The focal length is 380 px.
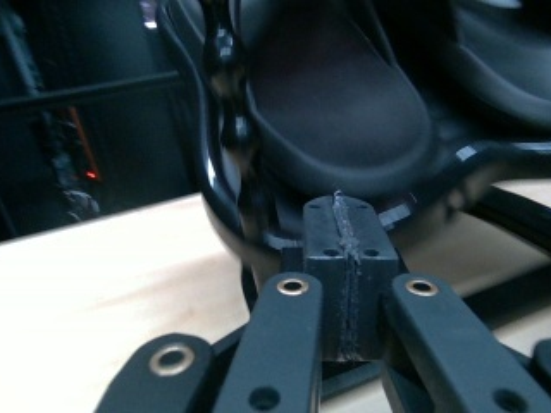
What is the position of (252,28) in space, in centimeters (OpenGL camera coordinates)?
(-1.3, 10.6, -22.3)

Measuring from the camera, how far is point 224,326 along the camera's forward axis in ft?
0.893

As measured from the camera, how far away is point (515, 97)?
19.2 cm

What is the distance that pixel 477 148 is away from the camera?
17.8 centimetres

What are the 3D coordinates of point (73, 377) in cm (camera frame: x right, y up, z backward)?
(-13.3, -11.4, -25.4)

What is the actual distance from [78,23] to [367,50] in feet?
5.712

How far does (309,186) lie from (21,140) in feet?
4.558

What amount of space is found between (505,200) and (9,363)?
424 mm

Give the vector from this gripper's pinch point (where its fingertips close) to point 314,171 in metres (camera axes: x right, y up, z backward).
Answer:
(0.001, 0.023, -0.050)

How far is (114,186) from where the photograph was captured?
1930 millimetres

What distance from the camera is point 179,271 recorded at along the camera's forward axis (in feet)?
1.147

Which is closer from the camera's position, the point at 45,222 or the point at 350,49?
the point at 350,49

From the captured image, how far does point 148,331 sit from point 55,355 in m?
0.066

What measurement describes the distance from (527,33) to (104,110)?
5.882 feet

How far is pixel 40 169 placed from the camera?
4.314ft

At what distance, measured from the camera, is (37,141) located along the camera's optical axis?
4.327 feet

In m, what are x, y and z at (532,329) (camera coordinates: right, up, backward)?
(0.157, -0.075, -0.217)

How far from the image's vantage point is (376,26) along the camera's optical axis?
21.0 cm

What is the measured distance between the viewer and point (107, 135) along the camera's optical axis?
5.871 ft

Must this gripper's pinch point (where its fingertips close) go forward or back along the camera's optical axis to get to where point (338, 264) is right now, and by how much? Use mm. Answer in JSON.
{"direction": "back", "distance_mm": 31}

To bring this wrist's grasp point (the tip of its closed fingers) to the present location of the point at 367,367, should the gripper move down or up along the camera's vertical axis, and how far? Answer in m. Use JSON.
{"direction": "down", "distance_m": 0.083}

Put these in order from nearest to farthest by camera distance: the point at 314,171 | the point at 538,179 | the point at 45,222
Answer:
the point at 314,171
the point at 538,179
the point at 45,222

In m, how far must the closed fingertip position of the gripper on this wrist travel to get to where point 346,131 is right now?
0.080

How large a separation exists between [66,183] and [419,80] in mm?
1826

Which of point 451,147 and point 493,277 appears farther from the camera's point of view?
point 493,277

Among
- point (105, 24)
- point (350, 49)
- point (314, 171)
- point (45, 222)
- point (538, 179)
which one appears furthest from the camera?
point (105, 24)

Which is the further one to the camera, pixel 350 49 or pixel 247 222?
pixel 350 49
